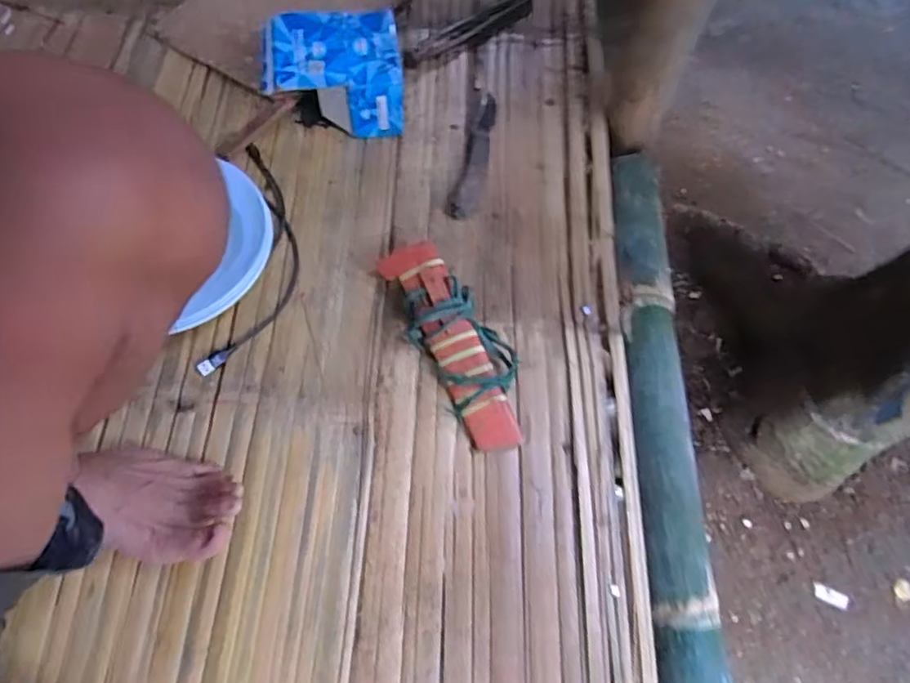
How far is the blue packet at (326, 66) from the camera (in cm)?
74.0
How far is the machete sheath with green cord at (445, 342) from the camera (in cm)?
62.6
